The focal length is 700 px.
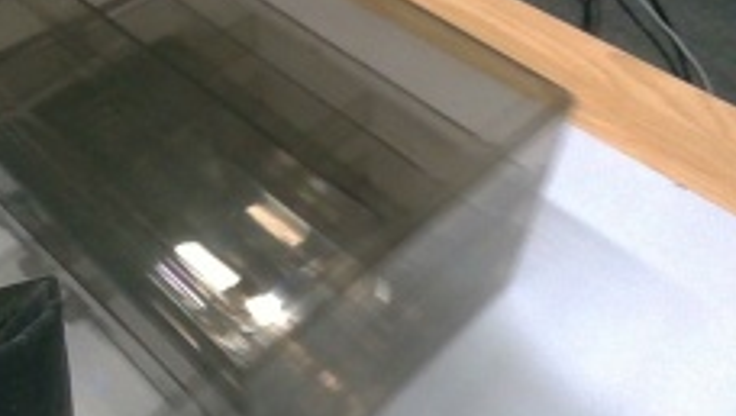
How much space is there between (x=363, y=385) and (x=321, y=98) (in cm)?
13.3

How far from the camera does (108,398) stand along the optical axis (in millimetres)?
256

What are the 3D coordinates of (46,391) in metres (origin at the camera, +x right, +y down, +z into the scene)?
(-0.036, 0.021, 0.076)

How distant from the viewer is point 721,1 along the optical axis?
5.127 ft

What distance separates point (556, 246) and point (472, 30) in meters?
0.18

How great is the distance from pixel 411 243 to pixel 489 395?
10.7 cm

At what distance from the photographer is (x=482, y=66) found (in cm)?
23.7

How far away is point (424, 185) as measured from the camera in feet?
0.63

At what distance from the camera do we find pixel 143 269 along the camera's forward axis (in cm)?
18.5

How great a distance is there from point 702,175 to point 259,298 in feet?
0.93

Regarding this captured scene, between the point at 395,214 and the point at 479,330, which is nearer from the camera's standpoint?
the point at 395,214

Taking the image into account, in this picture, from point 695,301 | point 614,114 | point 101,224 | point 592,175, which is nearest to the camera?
point 101,224

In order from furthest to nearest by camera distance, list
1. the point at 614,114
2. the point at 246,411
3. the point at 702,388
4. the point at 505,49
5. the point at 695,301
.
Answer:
the point at 505,49 > the point at 614,114 > the point at 695,301 > the point at 702,388 > the point at 246,411

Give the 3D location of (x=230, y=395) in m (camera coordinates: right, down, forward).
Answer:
(-0.035, 0.047, 0.173)

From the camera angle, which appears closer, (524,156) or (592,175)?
(524,156)

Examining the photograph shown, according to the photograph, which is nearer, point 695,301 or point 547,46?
point 695,301

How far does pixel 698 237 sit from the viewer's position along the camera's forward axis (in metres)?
0.32

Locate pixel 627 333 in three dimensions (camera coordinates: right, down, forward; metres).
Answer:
(0.104, 0.051, 0.283)

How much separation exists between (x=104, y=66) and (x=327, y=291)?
122mm

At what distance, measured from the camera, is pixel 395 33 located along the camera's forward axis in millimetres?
261

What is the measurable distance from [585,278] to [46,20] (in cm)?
23.3

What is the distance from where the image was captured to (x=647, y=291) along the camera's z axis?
0.30 meters

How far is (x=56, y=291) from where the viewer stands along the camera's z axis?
82mm
